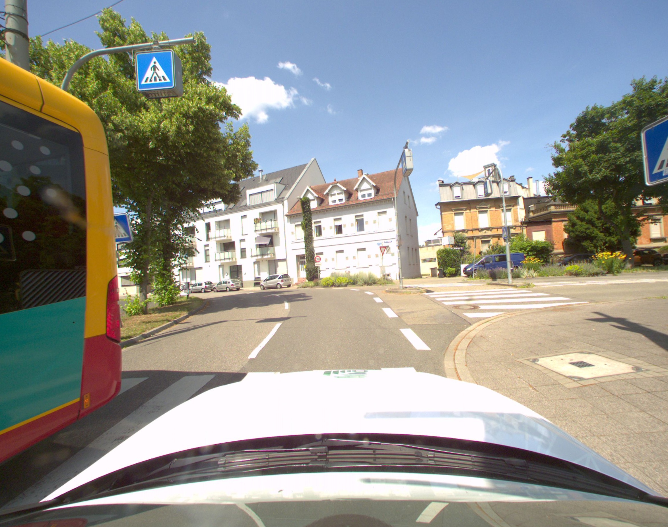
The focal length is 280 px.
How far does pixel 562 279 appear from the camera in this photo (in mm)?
15475

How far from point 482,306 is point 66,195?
30.1 feet

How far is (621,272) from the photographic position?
1612cm

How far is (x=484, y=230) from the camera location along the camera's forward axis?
29386mm

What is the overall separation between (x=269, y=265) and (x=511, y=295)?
96.4ft

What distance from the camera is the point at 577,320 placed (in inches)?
221

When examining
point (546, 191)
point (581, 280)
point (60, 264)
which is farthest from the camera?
point (546, 191)

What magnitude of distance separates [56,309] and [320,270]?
2969 centimetres

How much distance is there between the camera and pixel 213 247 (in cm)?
3937

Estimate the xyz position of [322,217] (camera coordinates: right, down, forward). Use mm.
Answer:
(-1330, -5212, 31853)

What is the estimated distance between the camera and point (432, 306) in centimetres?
868

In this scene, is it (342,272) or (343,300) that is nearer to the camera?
(343,300)

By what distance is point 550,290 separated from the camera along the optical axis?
10.4 metres

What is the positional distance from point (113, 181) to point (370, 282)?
19.8 metres

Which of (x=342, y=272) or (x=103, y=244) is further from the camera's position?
(x=342, y=272)

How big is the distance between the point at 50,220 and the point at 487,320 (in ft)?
25.3

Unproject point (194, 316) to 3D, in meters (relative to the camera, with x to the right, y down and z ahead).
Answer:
(-5.13, 1.94, 10.35)

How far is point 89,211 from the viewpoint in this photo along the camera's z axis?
2493mm

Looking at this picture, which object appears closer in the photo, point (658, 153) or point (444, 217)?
point (658, 153)

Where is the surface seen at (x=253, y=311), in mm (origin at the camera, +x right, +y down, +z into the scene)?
(-2992, 1780, 10369)

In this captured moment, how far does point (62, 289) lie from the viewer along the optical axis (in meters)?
2.27

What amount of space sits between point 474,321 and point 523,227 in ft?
94.2

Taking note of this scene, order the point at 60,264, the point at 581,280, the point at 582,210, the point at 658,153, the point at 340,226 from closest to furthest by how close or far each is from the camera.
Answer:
the point at 60,264 < the point at 658,153 < the point at 581,280 < the point at 582,210 < the point at 340,226
